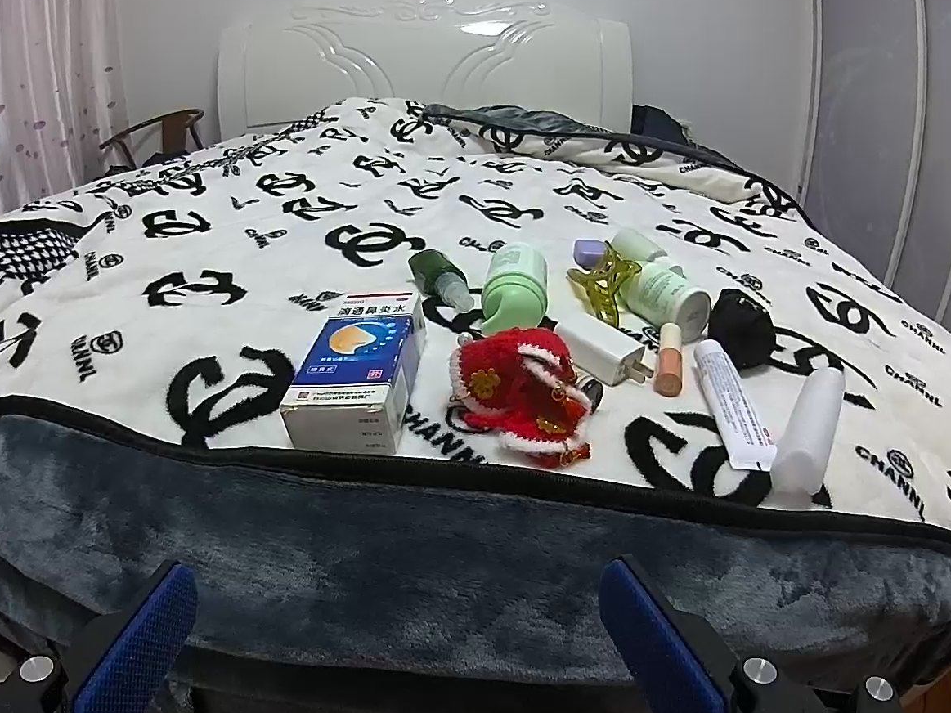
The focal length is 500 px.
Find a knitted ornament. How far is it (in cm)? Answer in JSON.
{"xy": [512, 381], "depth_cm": 23.6}
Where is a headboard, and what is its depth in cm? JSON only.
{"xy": [417, 45], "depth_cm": 163.7}
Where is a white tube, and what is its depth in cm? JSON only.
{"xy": [748, 444], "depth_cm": 22.5}
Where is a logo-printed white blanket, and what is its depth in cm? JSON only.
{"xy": [162, 300], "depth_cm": 38.3}
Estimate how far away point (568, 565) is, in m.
0.194
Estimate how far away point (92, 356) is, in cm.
30.8
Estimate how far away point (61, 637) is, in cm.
22.1
